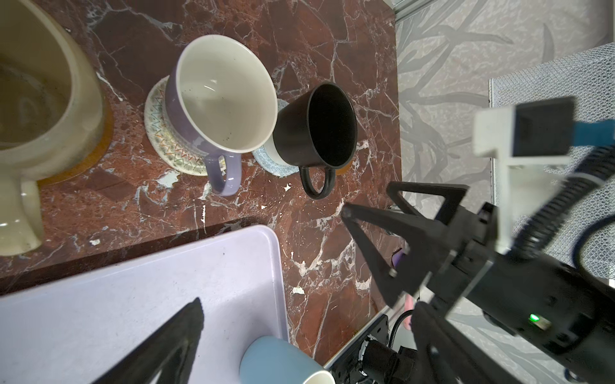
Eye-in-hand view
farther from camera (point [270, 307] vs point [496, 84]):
Point [496, 84].
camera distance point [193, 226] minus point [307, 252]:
-11.9 cm.
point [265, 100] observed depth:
21.6 cm.
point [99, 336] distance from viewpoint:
19.0 cm.
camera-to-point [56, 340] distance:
17.3 cm.
